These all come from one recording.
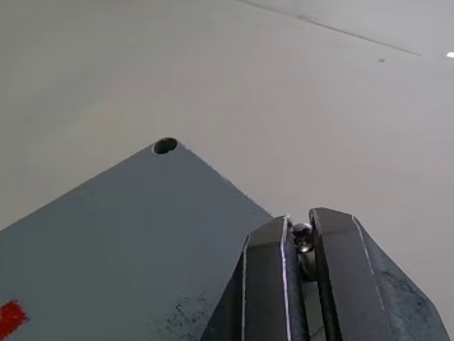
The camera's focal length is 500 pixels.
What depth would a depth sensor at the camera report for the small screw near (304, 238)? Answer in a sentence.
The camera's distance to the small screw near (304, 238) comes out to 10.4 cm.

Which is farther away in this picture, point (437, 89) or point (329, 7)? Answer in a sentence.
Comparing point (329, 7) and point (437, 89), the more distant object is point (329, 7).

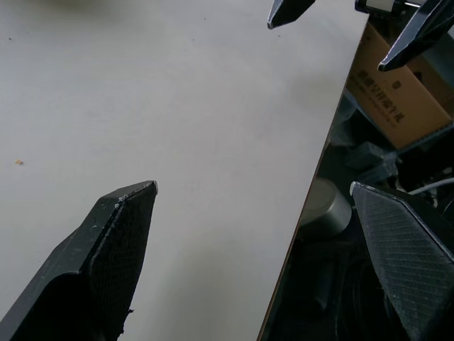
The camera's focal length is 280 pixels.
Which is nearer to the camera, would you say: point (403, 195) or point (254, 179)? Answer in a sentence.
The nearer to the camera, of point (403, 195) and point (254, 179), is point (403, 195).

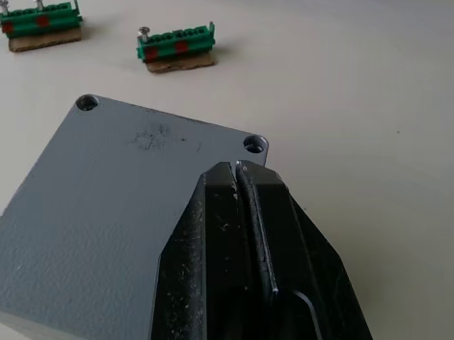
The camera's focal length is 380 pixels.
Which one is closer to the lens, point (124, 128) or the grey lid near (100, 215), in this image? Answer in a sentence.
From the camera's viewpoint, the closer of point (124, 128) and the grey lid near (100, 215) is the grey lid near (100, 215).

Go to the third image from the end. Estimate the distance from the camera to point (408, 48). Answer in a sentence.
The distance from the camera to point (408, 48) is 26.5 cm.

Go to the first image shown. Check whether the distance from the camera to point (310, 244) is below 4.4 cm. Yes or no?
No.

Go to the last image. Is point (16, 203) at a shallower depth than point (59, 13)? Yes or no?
Yes.

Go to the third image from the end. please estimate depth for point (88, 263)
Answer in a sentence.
Point (88, 263) sits 12.8 cm from the camera.

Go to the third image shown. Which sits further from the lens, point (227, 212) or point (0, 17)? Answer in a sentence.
Between point (0, 17) and point (227, 212), the greater distance from the camera belongs to point (0, 17).

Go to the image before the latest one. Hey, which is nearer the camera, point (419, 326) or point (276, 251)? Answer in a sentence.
Measured from the camera, the closer of point (419, 326) and point (276, 251) is point (419, 326).

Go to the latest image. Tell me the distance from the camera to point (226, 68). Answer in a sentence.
In camera coordinates, point (226, 68) has a depth of 23.1 cm.

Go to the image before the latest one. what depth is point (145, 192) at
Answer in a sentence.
The camera is separated from point (145, 192) by 8.8 cm.

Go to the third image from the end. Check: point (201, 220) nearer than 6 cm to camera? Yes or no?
No.

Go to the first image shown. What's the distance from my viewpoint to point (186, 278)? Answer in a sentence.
Point (186, 278) is at a depth of 11.7 cm.

